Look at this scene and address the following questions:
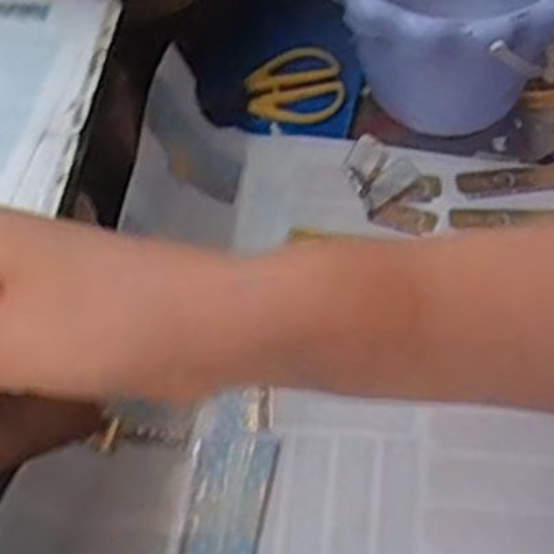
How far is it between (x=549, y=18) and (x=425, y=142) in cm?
12.7

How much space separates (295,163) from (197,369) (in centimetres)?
29.3

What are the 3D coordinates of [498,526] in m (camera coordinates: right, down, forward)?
(0.115, 0.130, 0.436)

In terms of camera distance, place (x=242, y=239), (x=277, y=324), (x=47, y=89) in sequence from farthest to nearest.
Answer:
(x=242, y=239) > (x=47, y=89) > (x=277, y=324)

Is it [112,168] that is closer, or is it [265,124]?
[112,168]

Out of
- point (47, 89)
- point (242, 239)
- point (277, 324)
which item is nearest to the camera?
point (277, 324)

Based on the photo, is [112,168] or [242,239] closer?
[112,168]

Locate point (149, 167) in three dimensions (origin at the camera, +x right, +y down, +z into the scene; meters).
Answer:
(-0.067, -0.059, 0.509)

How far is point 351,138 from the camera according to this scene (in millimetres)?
592

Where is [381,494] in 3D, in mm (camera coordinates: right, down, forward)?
(55, 115, 450)

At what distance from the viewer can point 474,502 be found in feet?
1.455

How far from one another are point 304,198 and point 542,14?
0.181 m

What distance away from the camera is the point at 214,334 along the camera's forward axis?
0.292 m

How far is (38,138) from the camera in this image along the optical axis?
1.448 feet

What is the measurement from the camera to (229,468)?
0.472 m

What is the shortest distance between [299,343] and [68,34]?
0.810 feet

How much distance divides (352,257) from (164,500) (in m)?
0.223

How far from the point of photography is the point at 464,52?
19.57 inches

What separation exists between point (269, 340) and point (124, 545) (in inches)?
8.27

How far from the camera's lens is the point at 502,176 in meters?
0.568

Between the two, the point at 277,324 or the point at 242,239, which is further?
the point at 242,239

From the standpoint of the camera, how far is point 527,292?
0.322 metres

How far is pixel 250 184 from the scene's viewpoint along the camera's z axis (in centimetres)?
57.1
